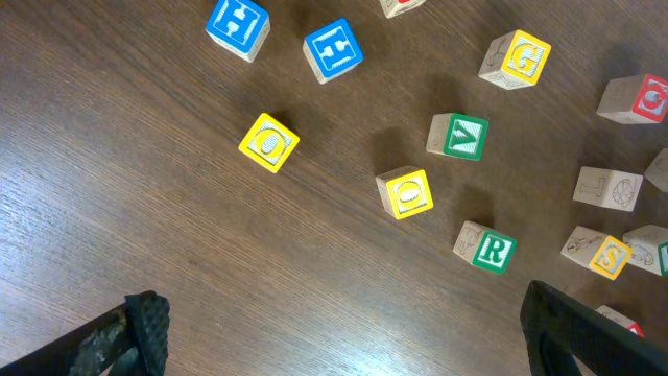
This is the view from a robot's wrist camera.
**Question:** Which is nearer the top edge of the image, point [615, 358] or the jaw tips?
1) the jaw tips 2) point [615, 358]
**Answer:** 1

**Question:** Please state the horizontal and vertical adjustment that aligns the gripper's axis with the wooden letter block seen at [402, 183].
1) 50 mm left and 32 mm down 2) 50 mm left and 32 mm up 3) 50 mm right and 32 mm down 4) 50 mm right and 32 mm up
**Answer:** 3

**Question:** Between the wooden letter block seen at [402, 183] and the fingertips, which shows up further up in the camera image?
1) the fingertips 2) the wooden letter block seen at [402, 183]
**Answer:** 2

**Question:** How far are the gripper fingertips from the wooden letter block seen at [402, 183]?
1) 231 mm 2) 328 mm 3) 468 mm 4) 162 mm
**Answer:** 4

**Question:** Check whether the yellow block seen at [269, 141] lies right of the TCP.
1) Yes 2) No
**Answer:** 2

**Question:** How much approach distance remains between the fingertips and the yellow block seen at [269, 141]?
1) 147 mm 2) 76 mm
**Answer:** 1

